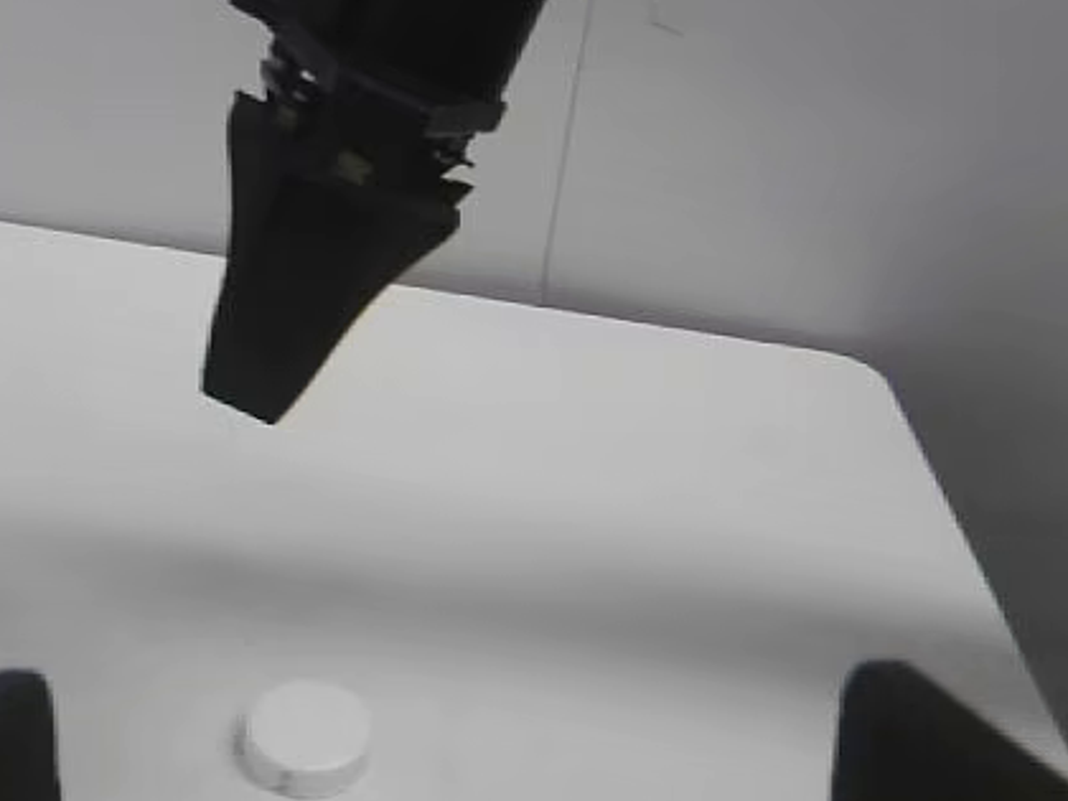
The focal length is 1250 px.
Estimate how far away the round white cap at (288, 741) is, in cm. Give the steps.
Physical span ≈ 3.9 cm
Edges: (240, 741), (369, 741)
Span in pixels = 369 - 240 = 129 px
Distance = focal length × physical span / span in pixels = 1250 × 3.9 / 129 = 37.8 cm
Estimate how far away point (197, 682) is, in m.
0.401
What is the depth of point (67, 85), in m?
0.683
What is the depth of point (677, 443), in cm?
56.8
